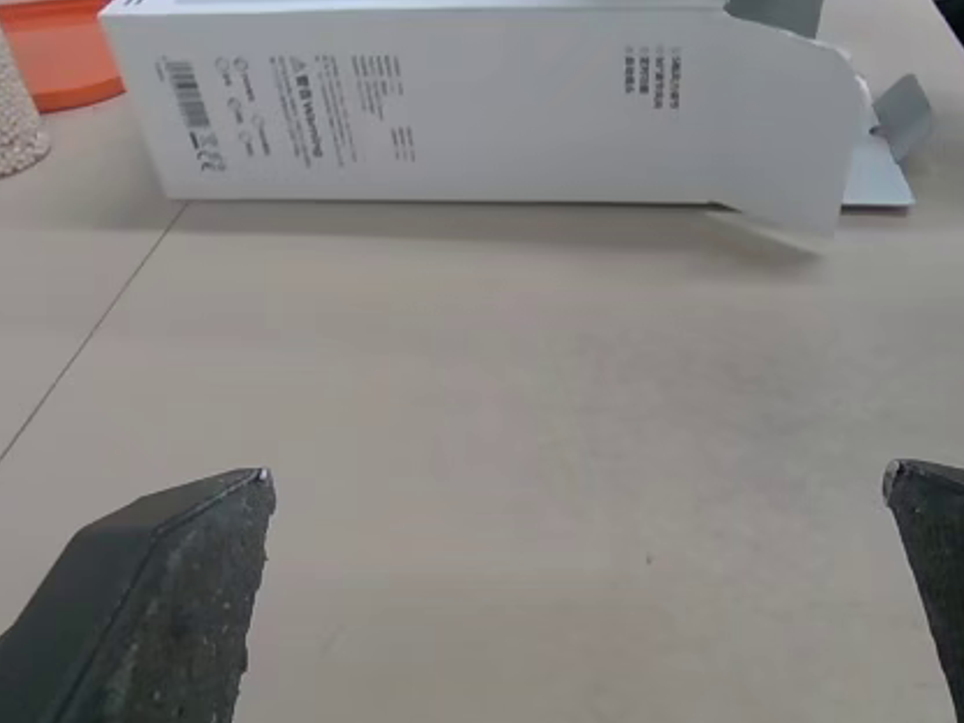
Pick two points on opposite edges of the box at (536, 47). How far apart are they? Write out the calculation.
Physical size ≈ 30.9 cm
Endpoints: (102, 21), (854, 66)
Apparent size = √((854 - 102)² + (66 - 21)²) = 753 px
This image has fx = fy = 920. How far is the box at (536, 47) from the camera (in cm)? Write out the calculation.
Distance from the camera = focal length · physical size / apparent size = 920 · 30.9 / 753 = 37.8 cm
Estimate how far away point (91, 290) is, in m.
0.386
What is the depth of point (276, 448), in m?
0.305
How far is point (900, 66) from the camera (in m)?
0.543
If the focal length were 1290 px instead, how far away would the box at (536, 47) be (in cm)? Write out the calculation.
Distance from the camera = focal length · physical size / apparent size = 1290 · 30.9 / 753 = 52.9 cm
